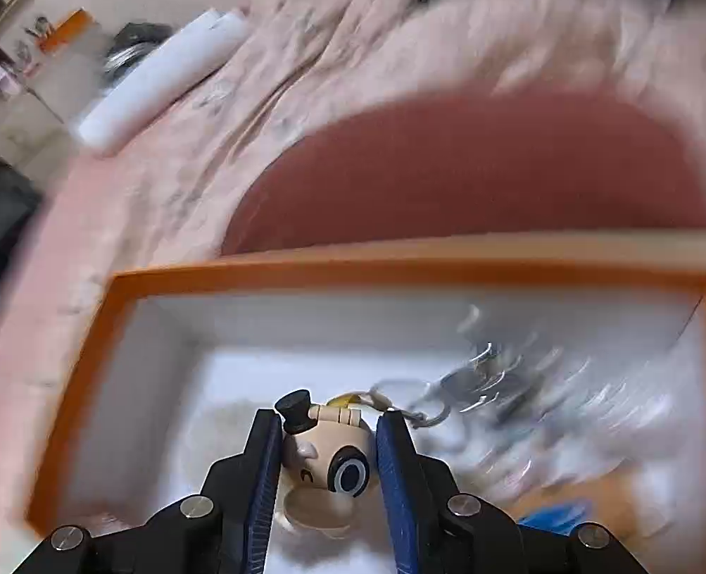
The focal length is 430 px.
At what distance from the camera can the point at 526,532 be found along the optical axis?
7.4cm

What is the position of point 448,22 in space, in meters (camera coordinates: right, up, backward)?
(0.105, 0.282, -0.391)

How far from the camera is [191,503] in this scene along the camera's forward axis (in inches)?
2.99

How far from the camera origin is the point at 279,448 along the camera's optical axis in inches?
4.23

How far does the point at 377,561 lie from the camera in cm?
13.8

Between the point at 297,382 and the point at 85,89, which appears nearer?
the point at 297,382

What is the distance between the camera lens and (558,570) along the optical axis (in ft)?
0.203

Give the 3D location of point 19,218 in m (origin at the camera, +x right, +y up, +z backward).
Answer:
(-1.233, 0.280, -1.250)

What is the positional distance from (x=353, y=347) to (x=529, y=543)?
125 millimetres

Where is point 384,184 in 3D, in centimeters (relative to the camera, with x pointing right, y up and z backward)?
(1.7, 5.5, -22.9)

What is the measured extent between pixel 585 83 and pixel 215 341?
413mm

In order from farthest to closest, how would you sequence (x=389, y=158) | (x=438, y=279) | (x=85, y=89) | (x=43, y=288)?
(x=85, y=89), (x=43, y=288), (x=389, y=158), (x=438, y=279)

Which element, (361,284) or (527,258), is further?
(361,284)

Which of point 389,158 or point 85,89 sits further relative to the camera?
point 85,89

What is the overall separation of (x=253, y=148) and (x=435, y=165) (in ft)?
1.215

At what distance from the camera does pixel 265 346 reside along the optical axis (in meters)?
0.207

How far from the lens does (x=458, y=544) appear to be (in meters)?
0.072

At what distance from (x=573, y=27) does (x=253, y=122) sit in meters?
0.476

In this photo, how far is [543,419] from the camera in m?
0.147

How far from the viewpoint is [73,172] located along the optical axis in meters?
0.995

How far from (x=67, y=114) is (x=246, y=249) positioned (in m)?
1.217

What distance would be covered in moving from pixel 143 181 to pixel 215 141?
127 mm

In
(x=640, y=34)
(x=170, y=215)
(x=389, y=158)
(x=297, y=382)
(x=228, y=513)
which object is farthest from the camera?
(x=170, y=215)
